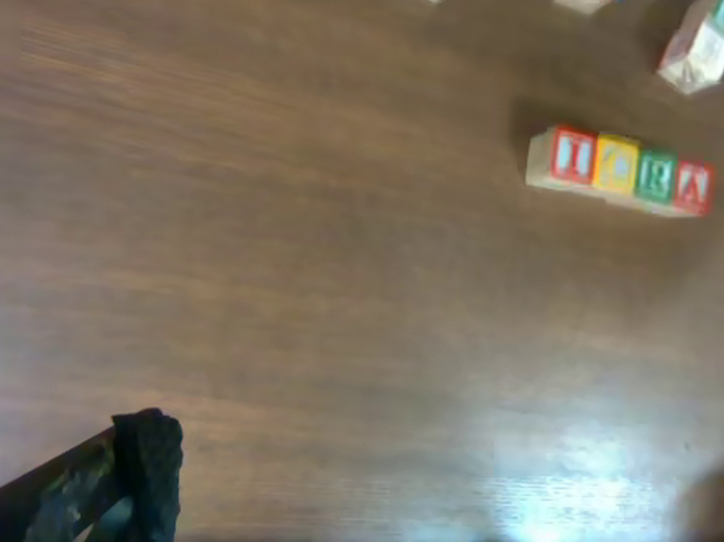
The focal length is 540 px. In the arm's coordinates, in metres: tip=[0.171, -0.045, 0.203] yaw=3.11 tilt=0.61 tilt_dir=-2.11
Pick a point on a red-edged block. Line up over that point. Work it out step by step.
Red-edged block: at (575, 142)
Spot straight below the gripper: (315, 331)
Gap right in the image ≈ 0.146 m
Gap up in the image ≈ 0.113 m
Image right, in the arm's axes = (cos(yaw), sin(yaw)) = (cos(3.11), sin(3.11)) = (-1.000, 0.032)
Image up, in the arm's axes = (-sin(yaw), cos(yaw)) = (-0.032, -1.000)
Move = gap right * image right + gap up * image up = 0.146 * (-1.000, 0.032) + 0.113 * (-0.032, -1.000) = (-0.150, -0.108) m
Target = tip + move = (0.171, -0.045) + (-0.150, -0.108) = (0.021, -0.153) m
Length of the move = sqrt((-0.150)^2 + (-0.108)^2) = 0.185 m
Lined up before the move (within 0.02 m)? 0.185 >= 0.02, so no
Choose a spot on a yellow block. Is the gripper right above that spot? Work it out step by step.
Yellow block: at (618, 148)
Spot straight below the gripper: (315, 331)
Gap right in the image ≈ 0.176 m
Gap up in the image ≈ 0.112 m
Image right, in the arm's axes = (cos(yaw), sin(yaw)) = (cos(3.11), sin(3.11)) = (-1.000, 0.032)
Image up, in the arm's axes = (-sin(yaw), cos(yaw)) = (-0.032, -1.000)
Move = gap right * image right + gap up * image up = 0.176 * (-1.000, 0.032) + 0.112 * (-0.032, -1.000) = (-0.180, -0.106) m
Target = tip + move = (0.171, -0.045) + (-0.180, -0.106) = (-0.009, -0.151) m
Length of the move = sqrt((-0.180)^2 + (-0.106)^2) = 0.209 m
Lined up (within 0.02 m)? 0.209 >= 0.02, so no
